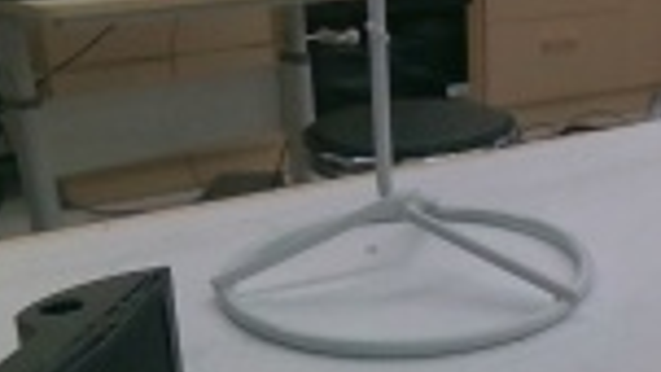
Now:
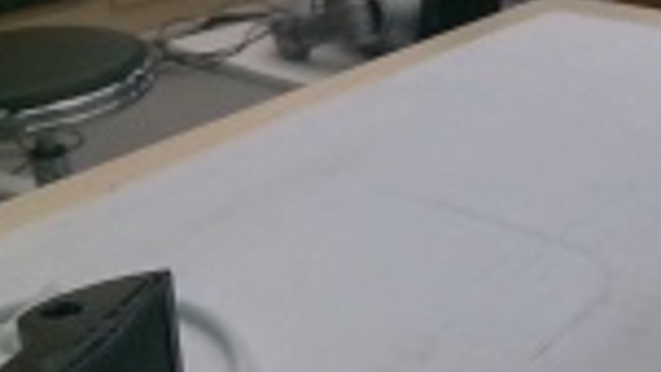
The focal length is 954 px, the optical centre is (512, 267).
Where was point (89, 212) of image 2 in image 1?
[467, 166]
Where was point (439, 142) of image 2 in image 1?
out of view
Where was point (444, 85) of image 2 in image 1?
out of view
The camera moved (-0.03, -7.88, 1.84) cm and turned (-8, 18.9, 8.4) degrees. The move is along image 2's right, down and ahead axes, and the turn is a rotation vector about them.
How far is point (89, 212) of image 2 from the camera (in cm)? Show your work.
Match in image 1: (467, 166)
Lens distortion: small
With the camera's turn undone = (467, 166) rotated by (8, -18.9, -8.4) degrees = (102, 48)
Disparity in y = 48 - 212 = -164 px
Pixels from centre = 48 - 267 = -219 px
Depth = (focal length * move down - pixels from centre * move ahead) / disparity = (954 * (-7.88) - (-219) * 1.84) / (-164) = (-7517.52 - (-402.96)) / (-164) = -7114.56 / (-164) = 43.4 cm
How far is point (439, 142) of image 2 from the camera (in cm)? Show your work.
Match in image 1: out of view, so can't triangulate
Depth by eye ≈ 50.6 cm
